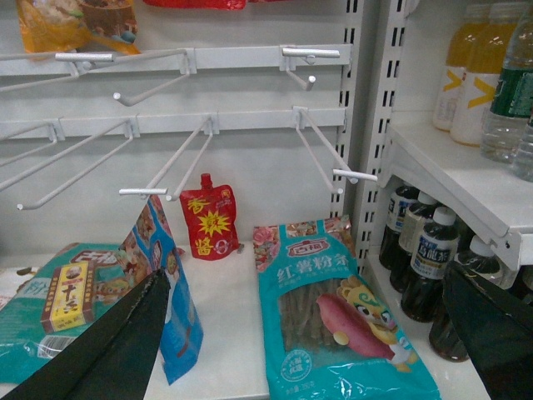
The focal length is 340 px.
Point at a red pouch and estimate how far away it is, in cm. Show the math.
Position in the image: (210, 207)
Edges: (186, 221), (236, 211)
Size in pixels = sqrt((236 - 186)^2 + (221 - 211)^2) = 51 px
True size: about 9.3 cm
Distance from the camera = focal length * true size / size in pixels = 340 * 9.3 / 51 = 62.0 cm
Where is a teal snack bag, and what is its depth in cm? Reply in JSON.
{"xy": [336, 345], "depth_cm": 43.0}
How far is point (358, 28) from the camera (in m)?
0.535
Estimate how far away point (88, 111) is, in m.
0.549
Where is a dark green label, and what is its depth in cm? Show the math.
Position in the image: (513, 97)
Edges: (511, 117), (512, 70)
Size in pixels = sqrt((512 - 511)^2 + (117 - 70)^2) = 47 px
True size: about 5.4 cm
Distance from the camera = focal length * true size / size in pixels = 340 * 5.4 / 47 = 39.1 cm
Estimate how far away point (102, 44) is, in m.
0.470
